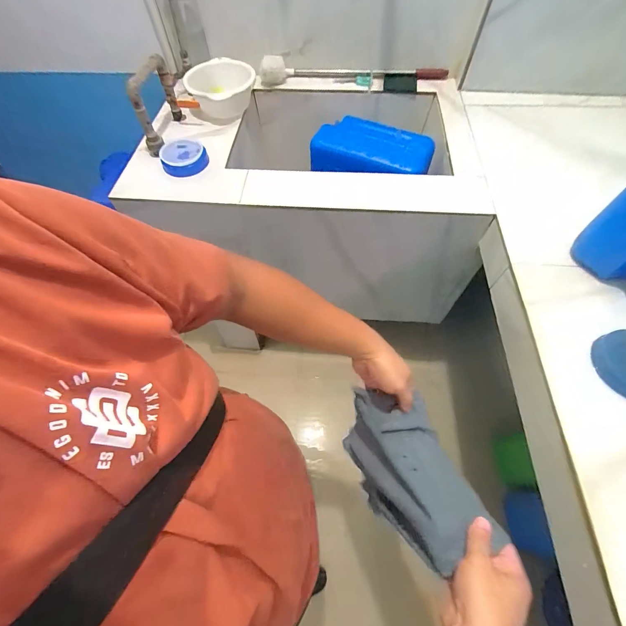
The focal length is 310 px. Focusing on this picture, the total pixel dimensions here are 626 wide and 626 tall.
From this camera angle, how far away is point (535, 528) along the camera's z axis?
1.028m

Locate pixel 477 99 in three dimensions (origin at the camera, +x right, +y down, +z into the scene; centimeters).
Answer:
(50.5, -65.7, 97.4)

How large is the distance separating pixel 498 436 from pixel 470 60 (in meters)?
1.274

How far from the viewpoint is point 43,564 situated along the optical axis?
5.85 inches

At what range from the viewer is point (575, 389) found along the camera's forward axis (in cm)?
52.0

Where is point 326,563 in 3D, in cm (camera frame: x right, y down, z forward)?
(5.5, 100.3, 126.2)

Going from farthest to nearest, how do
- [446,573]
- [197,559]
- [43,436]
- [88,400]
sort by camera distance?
[446,573] → [197,559] → [88,400] → [43,436]

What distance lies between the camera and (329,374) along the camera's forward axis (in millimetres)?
1525

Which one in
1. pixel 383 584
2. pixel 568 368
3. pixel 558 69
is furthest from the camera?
pixel 383 584

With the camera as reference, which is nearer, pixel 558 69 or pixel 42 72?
pixel 558 69

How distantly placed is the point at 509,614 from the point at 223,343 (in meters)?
1.316

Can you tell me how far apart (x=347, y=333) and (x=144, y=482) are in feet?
0.995

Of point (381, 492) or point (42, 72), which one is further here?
point (42, 72)

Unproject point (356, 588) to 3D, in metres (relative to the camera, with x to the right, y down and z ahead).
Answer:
(0.160, 1.019, 1.171)

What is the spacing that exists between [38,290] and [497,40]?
1.190 m

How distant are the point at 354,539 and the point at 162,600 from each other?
135.2 centimetres

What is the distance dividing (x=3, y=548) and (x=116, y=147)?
5.556 ft

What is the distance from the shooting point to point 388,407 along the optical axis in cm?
50.9

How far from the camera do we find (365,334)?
461mm

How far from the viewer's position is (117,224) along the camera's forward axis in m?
0.244

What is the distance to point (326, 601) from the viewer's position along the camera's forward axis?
1162 mm

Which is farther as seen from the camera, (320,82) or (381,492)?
(320,82)

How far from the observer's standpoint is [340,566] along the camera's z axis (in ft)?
4.067
